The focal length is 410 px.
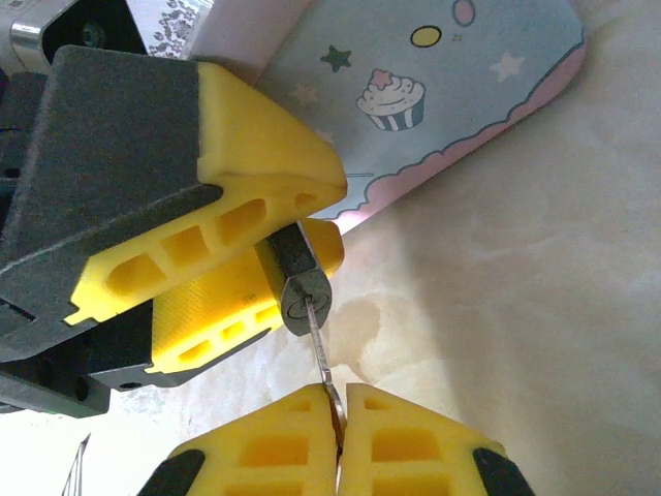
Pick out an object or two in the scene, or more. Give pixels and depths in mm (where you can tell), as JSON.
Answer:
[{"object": "tin", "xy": [465, 93], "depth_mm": 99}, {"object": "marbled table", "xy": [516, 310], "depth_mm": 93}, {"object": "padlock", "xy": [300, 284], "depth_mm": 92}, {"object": "thin key", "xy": [323, 359]}]

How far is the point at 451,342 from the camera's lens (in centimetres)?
10.5

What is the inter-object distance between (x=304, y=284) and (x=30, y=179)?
5.5 centimetres

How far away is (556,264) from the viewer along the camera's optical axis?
0.290ft

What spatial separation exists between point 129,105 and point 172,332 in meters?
0.060

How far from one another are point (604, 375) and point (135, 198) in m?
0.090

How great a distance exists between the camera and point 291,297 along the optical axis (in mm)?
95

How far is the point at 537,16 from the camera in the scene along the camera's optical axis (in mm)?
85

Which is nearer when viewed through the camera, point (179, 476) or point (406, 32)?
point (179, 476)

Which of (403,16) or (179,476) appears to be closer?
(179,476)

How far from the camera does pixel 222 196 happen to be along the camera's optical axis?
0.076 meters

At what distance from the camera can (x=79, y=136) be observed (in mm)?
74

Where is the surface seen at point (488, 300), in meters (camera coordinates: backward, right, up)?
(-0.100, 0.039, -0.012)

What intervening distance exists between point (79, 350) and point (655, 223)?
137 millimetres

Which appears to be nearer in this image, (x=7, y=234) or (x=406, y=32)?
(x=7, y=234)

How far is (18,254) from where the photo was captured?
0.062 m

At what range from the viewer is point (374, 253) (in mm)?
145

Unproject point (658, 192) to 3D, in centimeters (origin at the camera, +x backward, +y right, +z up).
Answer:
(-7.6, 6.2, 1.1)
